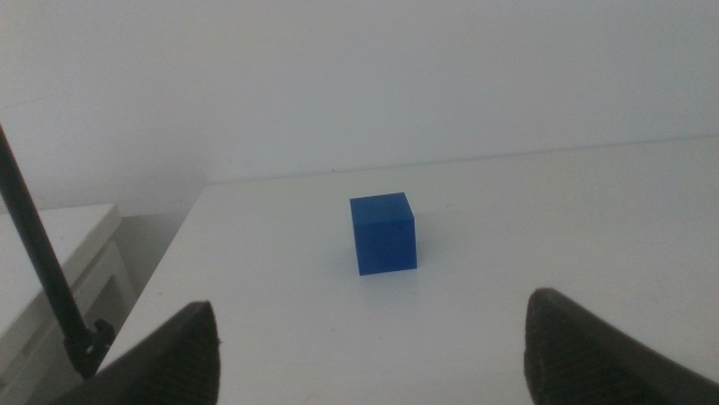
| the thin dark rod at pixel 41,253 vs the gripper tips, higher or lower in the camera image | higher |
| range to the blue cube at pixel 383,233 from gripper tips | 30 centimetres |
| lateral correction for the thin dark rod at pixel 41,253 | left |
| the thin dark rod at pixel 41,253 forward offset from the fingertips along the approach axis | 27 centimetres |
